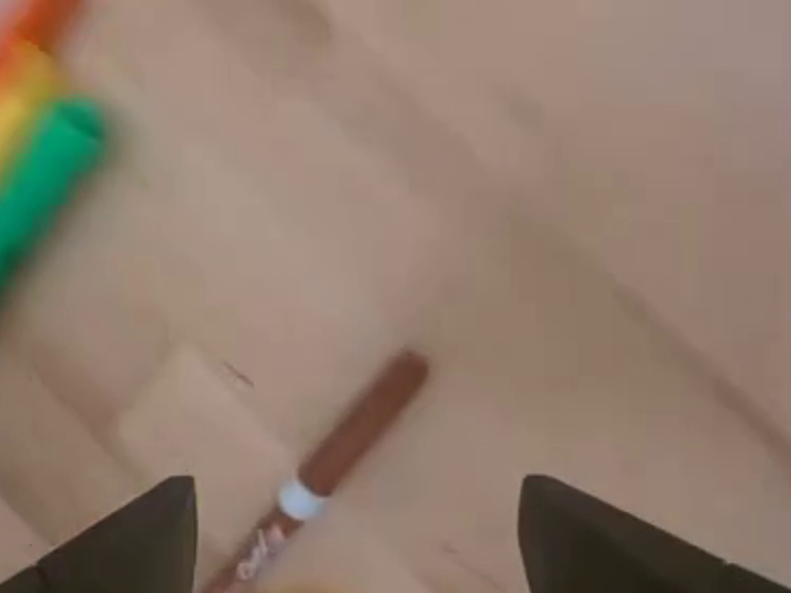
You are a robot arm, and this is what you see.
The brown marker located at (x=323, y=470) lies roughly 3.3in from the fingertips.
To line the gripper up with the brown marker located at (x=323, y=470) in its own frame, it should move 0.2in left and 1.3in down.
